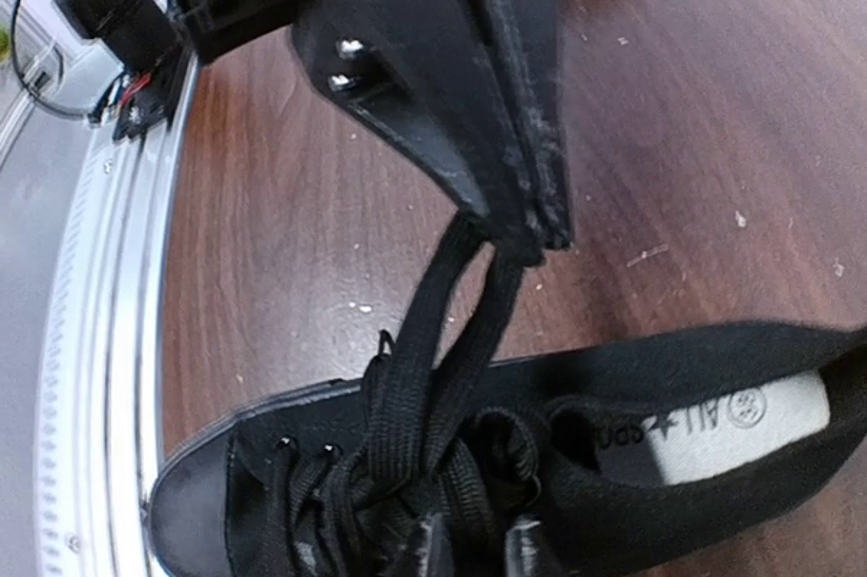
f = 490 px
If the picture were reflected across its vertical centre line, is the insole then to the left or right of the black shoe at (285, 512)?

Left.

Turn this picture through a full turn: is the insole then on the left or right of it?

Right.

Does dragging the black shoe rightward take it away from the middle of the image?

No.

